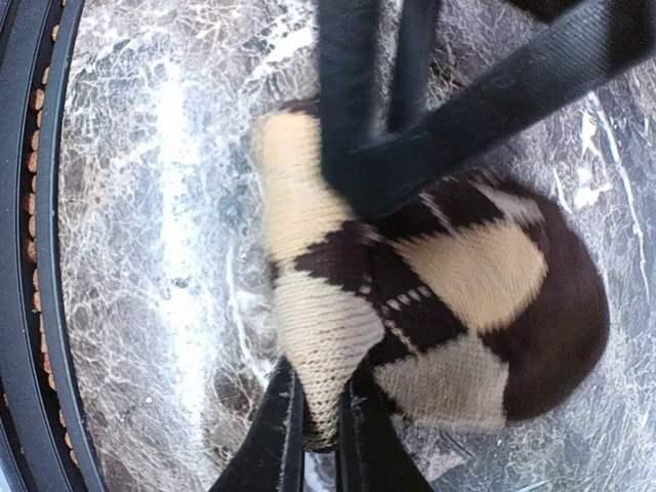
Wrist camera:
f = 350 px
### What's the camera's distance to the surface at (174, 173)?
9.9 centimeters

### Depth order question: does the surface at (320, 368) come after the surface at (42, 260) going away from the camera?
nope

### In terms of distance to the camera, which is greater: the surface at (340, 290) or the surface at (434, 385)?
the surface at (434, 385)

